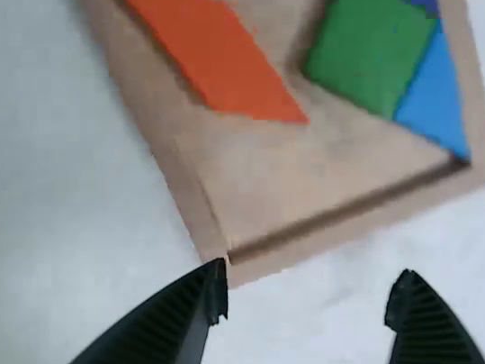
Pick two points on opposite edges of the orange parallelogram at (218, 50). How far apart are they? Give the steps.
True size: about 2.6 cm
Edge pixels: (186, 77), (245, 29)
Apparent size = sqrt((245 - 186)^2 + (77 - 29)^2) = 76 px
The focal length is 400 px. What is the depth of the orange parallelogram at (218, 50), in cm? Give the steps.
Distance from the camera = focal length * true size / apparent size = 400 * 2.6 / 76 = 13.7 cm
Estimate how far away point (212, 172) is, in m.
0.15
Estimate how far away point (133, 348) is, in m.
0.09
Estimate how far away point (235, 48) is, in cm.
13.9
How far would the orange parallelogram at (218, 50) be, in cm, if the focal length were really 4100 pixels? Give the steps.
Distance from the camera = focal length * true size / apparent size = 4100 * 2.6 / 76 = 140.3 cm
